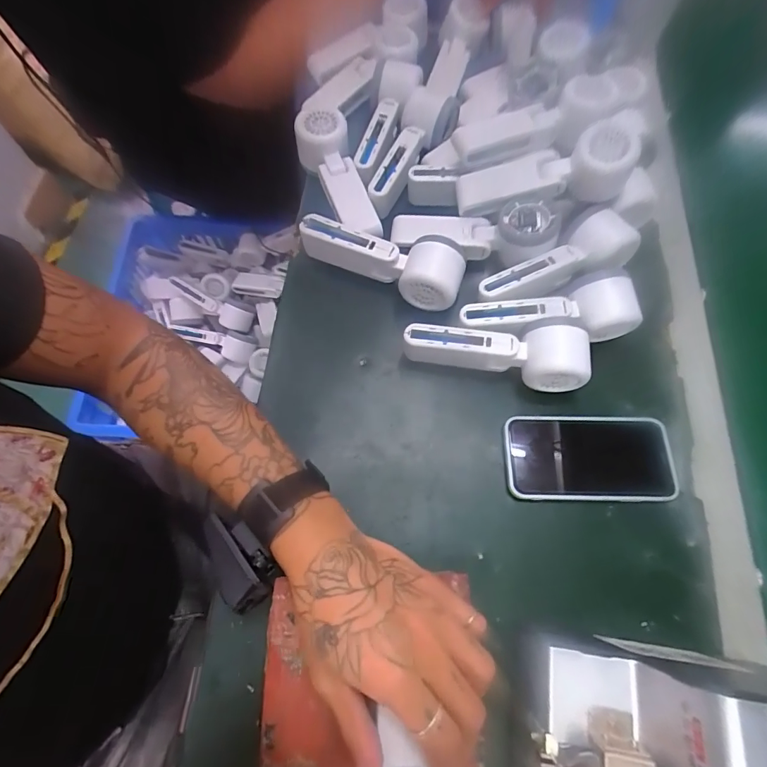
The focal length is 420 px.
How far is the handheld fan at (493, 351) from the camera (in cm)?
38.4
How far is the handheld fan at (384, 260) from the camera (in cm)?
42.5
